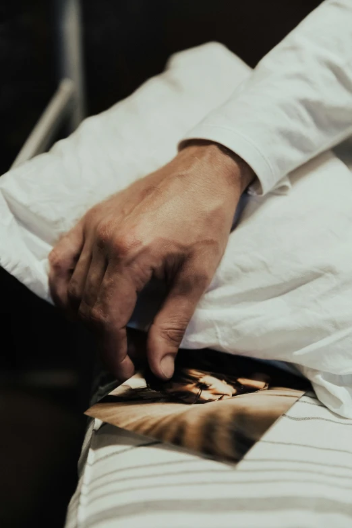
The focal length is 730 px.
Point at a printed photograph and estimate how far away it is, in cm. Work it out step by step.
Location: (205, 402)
Opposite edges: (85, 413), (308, 388)
Span in pixels = sqrt((308 - 85)^2 + (413 - 388)^2) = 224 px
Actual span: about 15.0 cm
Distance from the camera = focal length * actual span / span in pixels = 730 * 15.0 / 224 = 48.9 cm
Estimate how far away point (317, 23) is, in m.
0.56
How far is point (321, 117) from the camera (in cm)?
55.4
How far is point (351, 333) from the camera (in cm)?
49.2
